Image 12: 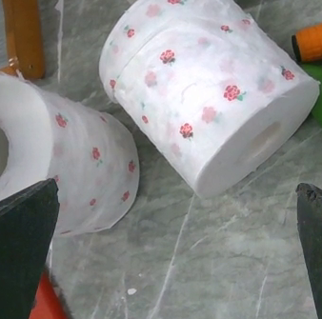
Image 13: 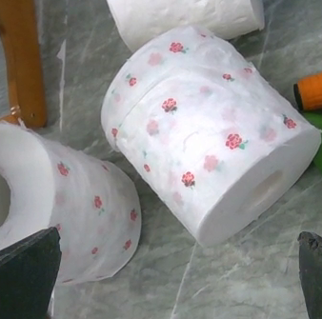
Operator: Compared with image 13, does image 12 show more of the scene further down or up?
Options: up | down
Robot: down
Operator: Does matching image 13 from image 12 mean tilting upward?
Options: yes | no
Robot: yes
